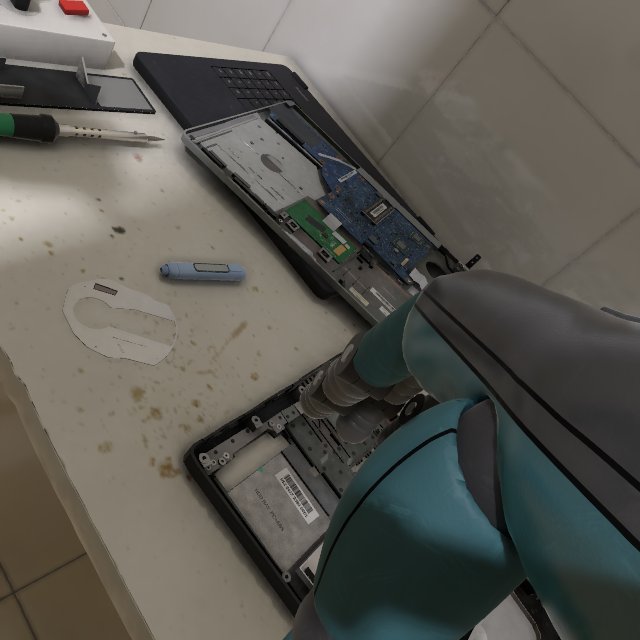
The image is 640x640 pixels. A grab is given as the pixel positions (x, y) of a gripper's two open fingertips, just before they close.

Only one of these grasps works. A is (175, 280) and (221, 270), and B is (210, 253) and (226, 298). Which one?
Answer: B

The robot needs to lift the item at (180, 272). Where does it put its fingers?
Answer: [[197, 260], [208, 290]]

